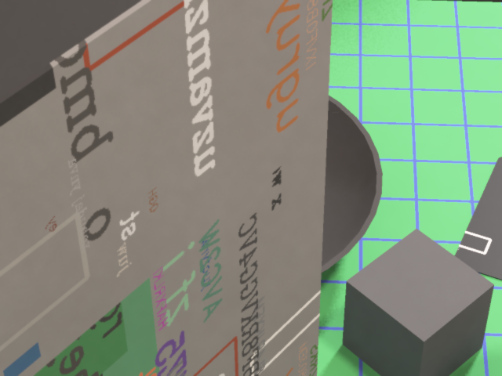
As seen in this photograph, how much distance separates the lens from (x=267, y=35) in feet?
1.089

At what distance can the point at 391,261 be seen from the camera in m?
0.591

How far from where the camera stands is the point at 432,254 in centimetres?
59.4

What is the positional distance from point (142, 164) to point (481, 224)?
15.19 inches

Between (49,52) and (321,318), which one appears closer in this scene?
(49,52)

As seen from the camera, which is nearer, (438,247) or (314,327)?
(314,327)

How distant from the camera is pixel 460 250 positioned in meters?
0.658

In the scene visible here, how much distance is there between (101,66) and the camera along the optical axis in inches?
11.14

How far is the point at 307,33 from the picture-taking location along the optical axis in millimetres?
348

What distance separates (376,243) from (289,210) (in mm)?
278

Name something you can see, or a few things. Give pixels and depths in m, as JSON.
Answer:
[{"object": "block", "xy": [416, 310], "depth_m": 0.571}]

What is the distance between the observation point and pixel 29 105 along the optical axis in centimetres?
27.0

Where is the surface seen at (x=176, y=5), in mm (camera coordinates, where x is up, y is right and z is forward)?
(42, -17, 294)

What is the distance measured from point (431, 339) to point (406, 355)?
0.018 metres

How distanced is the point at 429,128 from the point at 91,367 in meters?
0.415

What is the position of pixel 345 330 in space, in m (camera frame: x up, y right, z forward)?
(-0.068, 0.045, 0.608)

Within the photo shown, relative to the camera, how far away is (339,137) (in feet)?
2.242

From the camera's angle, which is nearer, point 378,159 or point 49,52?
point 49,52
